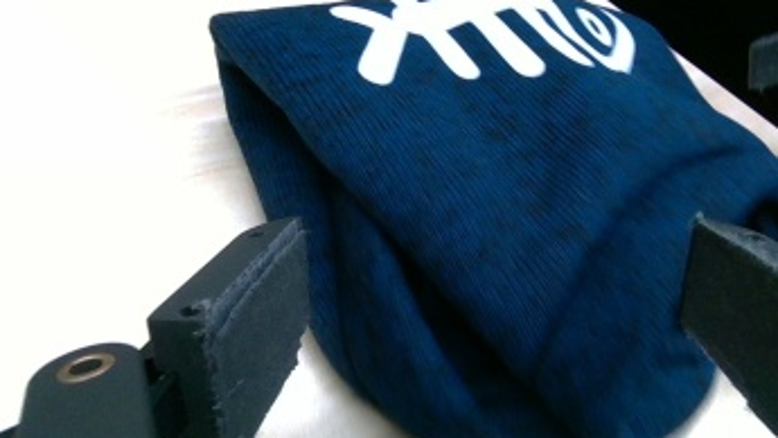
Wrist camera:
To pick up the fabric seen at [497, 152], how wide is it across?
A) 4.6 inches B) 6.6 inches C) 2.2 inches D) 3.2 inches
B) 6.6 inches

